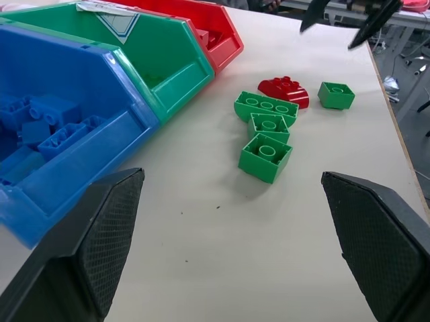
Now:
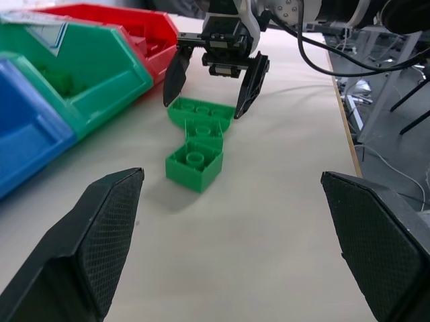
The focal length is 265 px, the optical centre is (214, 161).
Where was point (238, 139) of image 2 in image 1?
[297, 135]
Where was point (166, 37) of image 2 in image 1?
[222, 30]
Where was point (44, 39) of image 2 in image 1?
[114, 28]
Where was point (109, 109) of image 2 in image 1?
[182, 99]
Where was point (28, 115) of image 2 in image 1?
[124, 103]
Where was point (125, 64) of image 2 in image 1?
[192, 56]
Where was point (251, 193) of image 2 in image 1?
[316, 187]
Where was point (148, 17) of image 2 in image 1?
[205, 9]
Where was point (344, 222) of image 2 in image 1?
on the gripper
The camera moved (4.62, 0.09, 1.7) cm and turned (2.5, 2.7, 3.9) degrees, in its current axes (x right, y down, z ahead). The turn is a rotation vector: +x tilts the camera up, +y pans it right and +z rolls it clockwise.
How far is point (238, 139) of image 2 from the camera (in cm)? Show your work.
Same point in image 1: (297, 135)
Lens distortion: small
With the camera's turn undone = (297, 135) rotated by (-2.5, -2.7, -3.9) degrees = (282, 142)
Disparity in x = 282 - 238 = 44 px
Pixels from centre = 282 - 214 = 68 px
Depth = (focal length * move right - pixels from centre * move ahead) / disparity = (265 * 4.62 - 68 * 1.7) / 44 = (1224.3 - 115.6) / 44 = 1108.7 / 44 = 25.2 cm
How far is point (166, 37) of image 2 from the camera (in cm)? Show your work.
Same point in image 1: (222, 30)
Lens distortion: small
With the camera's turn undone = (222, 30) rotated by (-2.5, -2.7, -3.9) degrees = (201, 44)
Disparity in x = 201 - 166 = 35 px
Pixels from centre = 201 - 214 = -13 px
Depth = (focal length * move right - pixels from centre * move ahead) / disparity = (265 * 4.62 - (-13) * 1.7) / 35 = (1224.3 - (-22.1)) / 35 = 1246.4 / 35 = 35.6 cm
